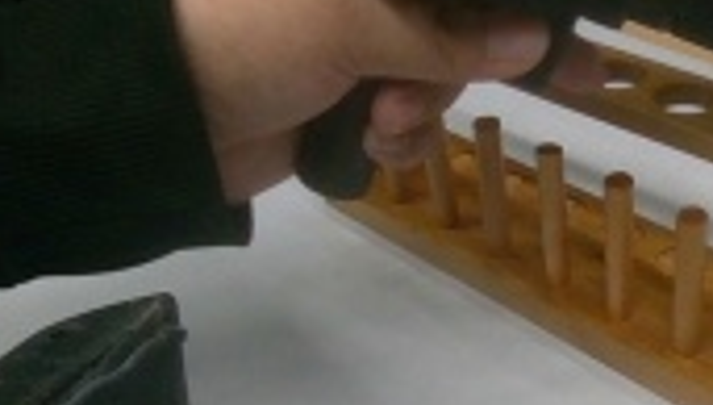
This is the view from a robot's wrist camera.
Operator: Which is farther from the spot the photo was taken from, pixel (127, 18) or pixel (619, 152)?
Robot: pixel (619, 152)
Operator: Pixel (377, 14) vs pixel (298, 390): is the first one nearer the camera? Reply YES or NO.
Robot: YES
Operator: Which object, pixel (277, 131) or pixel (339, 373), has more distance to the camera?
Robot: pixel (339, 373)
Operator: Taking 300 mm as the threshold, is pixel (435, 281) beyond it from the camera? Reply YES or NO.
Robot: YES
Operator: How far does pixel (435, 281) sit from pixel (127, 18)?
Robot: approx. 175 mm
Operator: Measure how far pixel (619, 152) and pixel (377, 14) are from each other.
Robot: approx. 238 mm
